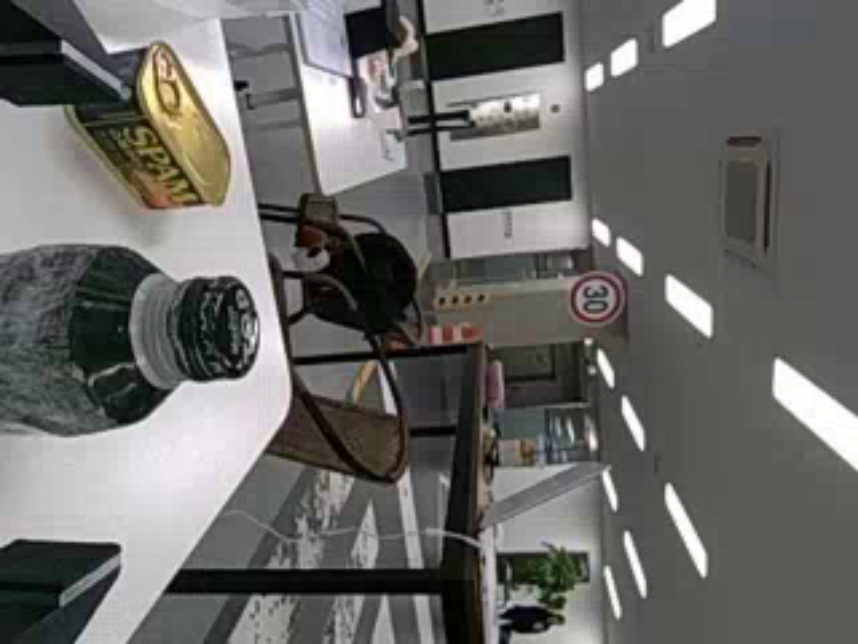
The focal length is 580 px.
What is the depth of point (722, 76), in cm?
390.3
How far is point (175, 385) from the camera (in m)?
0.210
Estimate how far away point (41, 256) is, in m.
0.207
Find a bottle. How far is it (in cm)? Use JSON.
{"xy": [68, 336], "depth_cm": 18.6}
